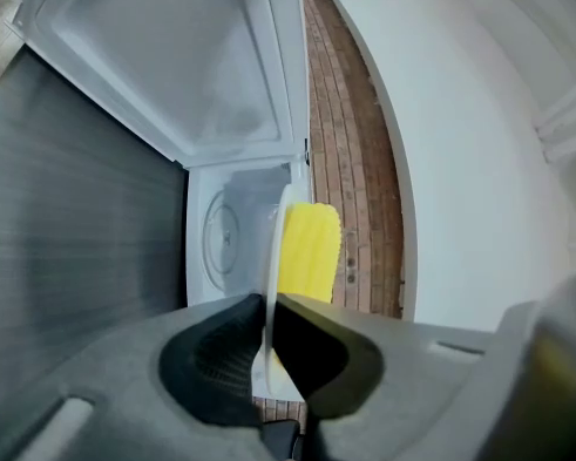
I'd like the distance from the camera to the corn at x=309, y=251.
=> Approx. 0.134 metres.
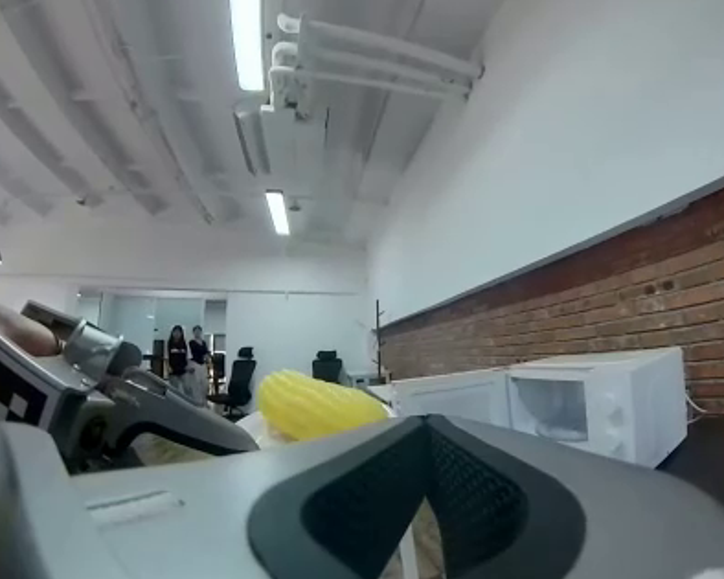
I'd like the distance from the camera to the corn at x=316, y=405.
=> Approx. 0.210 metres.
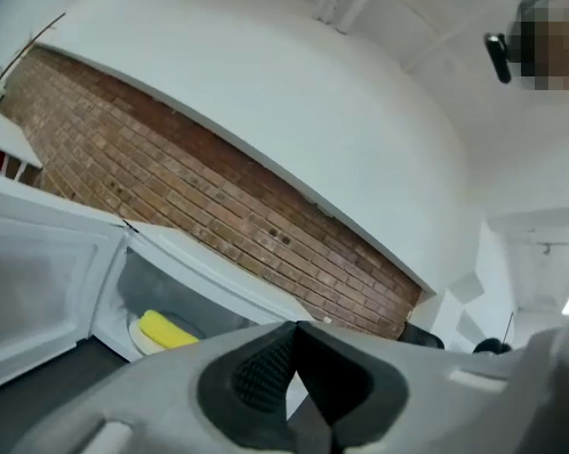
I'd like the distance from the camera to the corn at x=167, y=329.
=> Approx. 0.268 metres.
